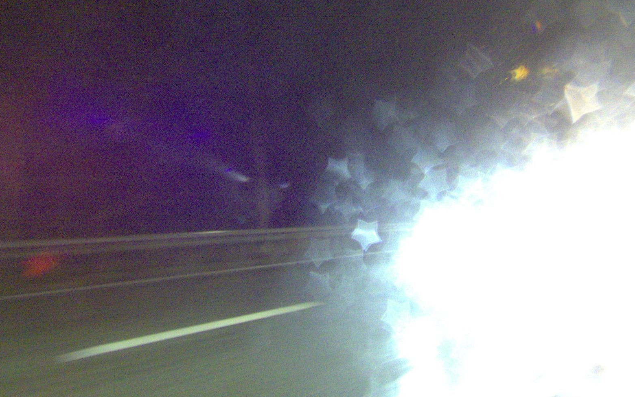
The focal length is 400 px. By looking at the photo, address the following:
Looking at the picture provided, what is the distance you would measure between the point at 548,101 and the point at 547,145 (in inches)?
175

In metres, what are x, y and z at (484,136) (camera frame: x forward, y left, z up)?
(58.27, -24.08, 8.65)

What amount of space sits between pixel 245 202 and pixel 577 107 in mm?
25582

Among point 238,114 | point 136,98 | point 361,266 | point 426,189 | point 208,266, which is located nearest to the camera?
point 208,266

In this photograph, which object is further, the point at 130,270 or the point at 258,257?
the point at 258,257

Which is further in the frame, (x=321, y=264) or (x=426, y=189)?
(x=426, y=189)

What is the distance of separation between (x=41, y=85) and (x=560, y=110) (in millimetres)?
29013

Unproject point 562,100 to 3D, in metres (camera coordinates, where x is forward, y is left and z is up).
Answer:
(29.18, -17.72, 6.82)

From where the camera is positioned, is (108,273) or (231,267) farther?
(231,267)

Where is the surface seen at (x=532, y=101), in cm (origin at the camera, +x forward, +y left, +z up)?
(3107, -1657, 714)

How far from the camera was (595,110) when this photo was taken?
25635 mm

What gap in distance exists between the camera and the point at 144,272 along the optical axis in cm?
827

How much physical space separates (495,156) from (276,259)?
184 feet

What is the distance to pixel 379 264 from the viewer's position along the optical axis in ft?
32.0

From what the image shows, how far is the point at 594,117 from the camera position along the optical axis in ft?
101

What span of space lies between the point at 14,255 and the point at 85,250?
104cm

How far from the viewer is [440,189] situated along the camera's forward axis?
873 inches

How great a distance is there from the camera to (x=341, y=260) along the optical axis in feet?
35.0

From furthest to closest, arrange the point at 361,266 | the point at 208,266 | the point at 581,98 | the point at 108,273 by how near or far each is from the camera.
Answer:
the point at 581,98, the point at 361,266, the point at 208,266, the point at 108,273

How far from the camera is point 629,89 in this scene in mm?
26532

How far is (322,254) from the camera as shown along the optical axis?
10803mm

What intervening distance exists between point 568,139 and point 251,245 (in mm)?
25689

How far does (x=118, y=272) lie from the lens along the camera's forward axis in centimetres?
830
